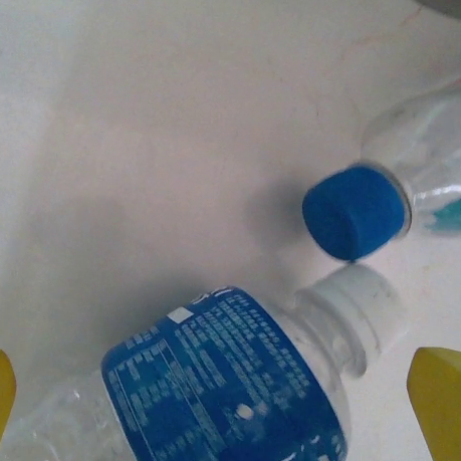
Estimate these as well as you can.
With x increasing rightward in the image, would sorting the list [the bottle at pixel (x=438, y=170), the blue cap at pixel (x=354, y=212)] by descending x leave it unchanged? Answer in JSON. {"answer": "yes"}
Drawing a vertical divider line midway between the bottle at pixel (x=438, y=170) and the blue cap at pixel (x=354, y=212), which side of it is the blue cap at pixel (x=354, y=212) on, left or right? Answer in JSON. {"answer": "left"}
